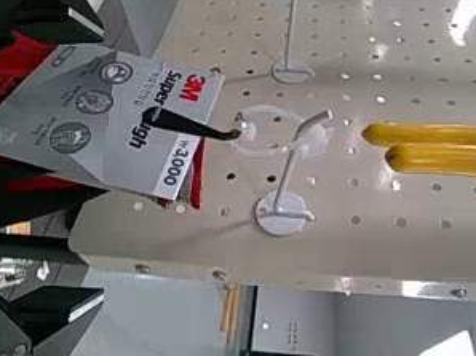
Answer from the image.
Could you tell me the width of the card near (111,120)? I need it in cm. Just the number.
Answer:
8.4
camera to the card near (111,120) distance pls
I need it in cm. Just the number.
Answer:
15.3
